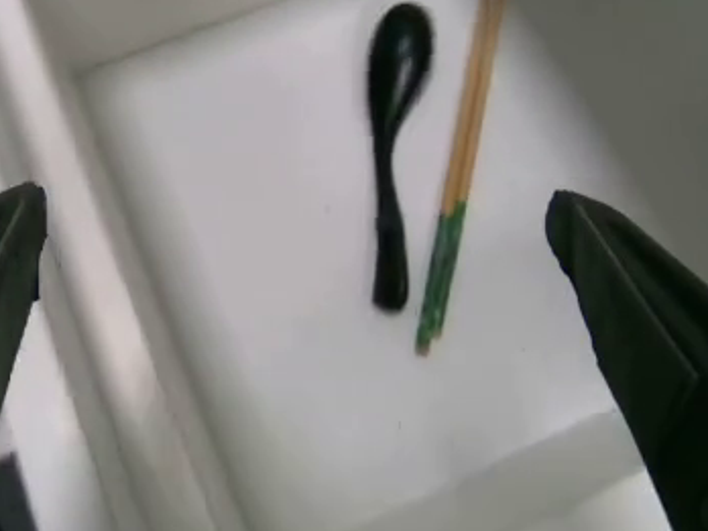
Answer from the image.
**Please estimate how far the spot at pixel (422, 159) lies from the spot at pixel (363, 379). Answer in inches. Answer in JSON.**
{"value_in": 5}

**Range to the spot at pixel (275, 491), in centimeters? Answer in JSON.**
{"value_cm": 32}

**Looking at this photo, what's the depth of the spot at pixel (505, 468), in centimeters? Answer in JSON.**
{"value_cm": 33}

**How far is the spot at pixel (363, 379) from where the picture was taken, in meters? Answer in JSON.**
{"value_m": 0.34}

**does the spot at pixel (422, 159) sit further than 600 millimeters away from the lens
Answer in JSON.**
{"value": false}

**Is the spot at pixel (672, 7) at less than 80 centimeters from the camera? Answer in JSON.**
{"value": true}

